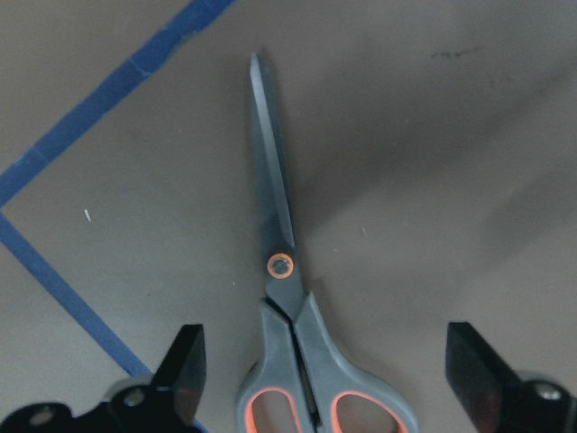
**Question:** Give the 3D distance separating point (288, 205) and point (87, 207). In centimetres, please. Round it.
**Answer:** 9

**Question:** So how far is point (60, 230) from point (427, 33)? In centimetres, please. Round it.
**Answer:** 18

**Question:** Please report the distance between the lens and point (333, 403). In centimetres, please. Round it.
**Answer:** 19

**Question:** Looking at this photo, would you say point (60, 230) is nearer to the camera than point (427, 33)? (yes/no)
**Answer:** No

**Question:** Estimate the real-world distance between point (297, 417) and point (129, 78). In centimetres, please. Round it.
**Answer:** 17

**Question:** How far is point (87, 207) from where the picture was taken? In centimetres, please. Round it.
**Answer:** 18

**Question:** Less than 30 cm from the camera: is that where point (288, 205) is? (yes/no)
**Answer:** Yes

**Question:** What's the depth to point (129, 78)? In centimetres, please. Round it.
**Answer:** 17

